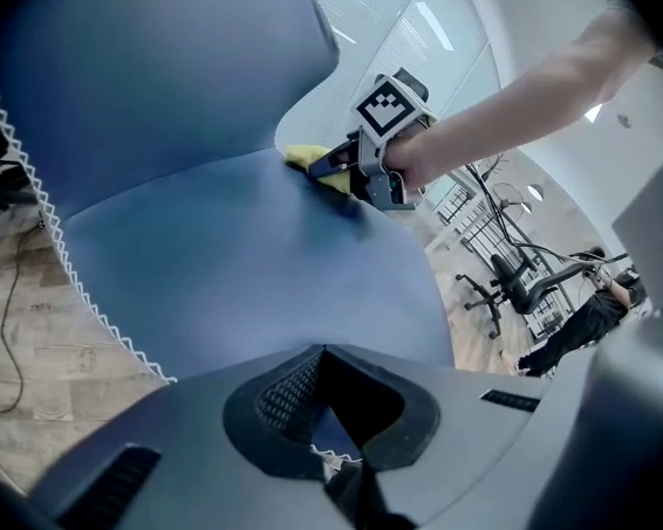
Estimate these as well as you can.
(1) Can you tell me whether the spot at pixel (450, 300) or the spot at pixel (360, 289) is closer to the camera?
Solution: spot at pixel (360, 289)
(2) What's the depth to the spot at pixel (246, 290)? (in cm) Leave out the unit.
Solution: 11.5
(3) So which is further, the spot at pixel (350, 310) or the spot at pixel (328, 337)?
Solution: spot at pixel (350, 310)
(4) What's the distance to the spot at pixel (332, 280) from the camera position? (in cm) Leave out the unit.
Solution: 16.2
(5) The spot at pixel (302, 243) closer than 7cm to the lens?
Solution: no
